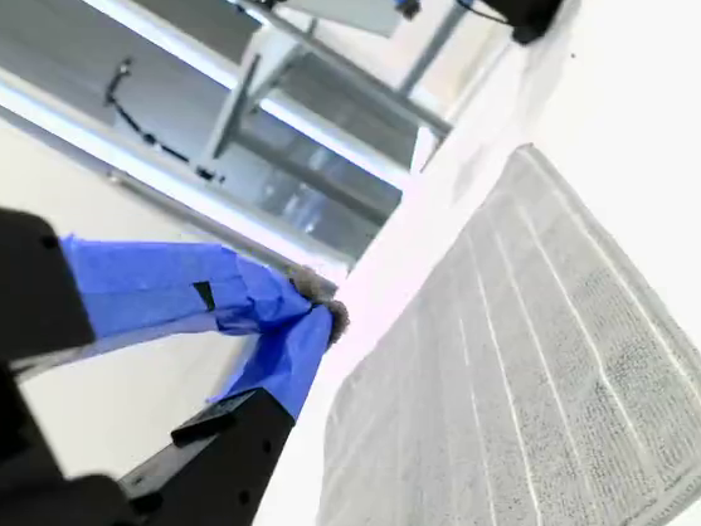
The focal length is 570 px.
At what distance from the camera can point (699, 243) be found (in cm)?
21.6

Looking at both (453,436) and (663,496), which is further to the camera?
(453,436)

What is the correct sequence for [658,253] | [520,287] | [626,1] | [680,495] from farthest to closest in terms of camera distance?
[626,1], [520,287], [658,253], [680,495]

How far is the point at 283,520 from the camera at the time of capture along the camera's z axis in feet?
1.55

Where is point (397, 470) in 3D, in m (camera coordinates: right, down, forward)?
(0.028, 0.122, 0.338)

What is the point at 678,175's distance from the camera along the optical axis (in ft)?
0.83

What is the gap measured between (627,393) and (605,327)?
0.04 meters

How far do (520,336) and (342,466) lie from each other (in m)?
0.19

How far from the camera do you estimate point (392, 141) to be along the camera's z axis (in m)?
3.03

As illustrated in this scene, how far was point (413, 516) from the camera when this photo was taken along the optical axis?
29.4cm

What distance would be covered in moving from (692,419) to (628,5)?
15.45 inches

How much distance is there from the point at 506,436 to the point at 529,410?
0.02m

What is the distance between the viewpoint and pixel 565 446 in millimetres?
222

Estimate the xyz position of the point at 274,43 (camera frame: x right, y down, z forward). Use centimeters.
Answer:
(-28.1, -81.8, 211.9)

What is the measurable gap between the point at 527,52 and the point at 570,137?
1.077 ft

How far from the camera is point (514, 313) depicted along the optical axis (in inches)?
12.31

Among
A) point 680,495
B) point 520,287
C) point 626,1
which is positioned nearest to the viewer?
point 680,495

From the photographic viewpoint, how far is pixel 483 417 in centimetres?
28.5

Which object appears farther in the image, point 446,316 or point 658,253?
point 446,316

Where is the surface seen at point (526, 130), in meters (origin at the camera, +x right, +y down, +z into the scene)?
(0.157, -0.118, 0.501)

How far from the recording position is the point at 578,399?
0.23m

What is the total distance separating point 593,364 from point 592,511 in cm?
6.0
